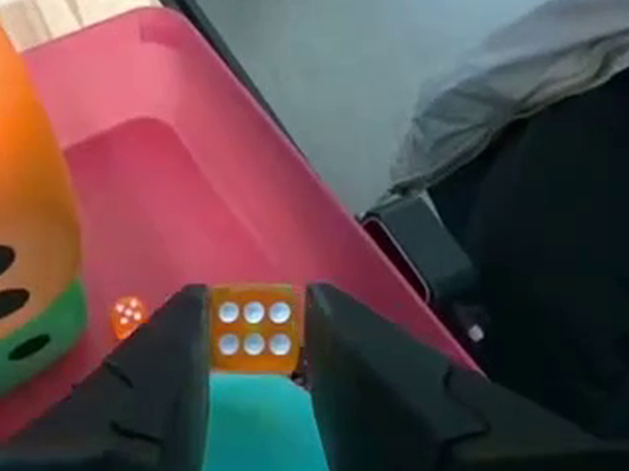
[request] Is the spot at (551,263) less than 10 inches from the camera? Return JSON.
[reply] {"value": false}
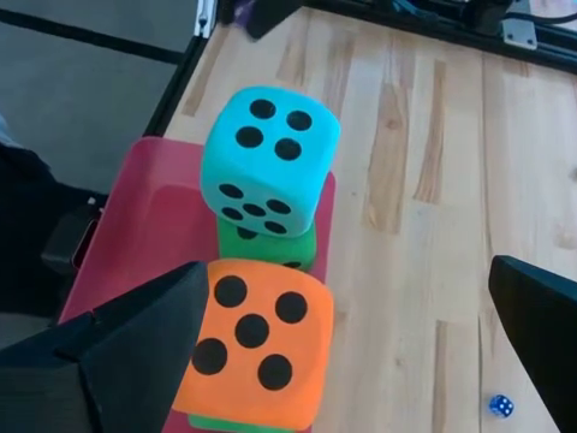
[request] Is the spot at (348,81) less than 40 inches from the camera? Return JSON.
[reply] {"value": true}
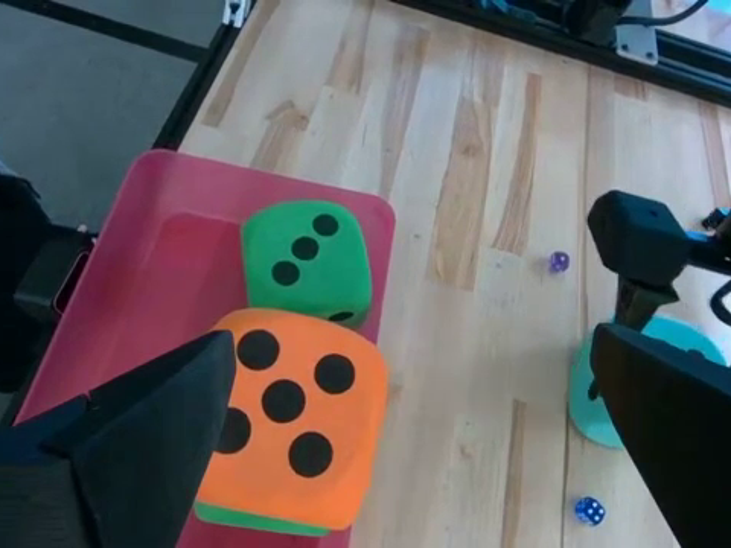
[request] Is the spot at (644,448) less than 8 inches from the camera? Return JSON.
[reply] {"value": true}
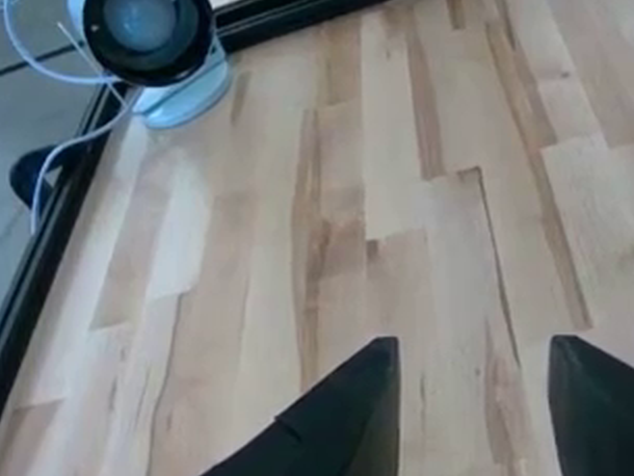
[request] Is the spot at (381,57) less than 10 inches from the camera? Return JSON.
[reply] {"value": false}
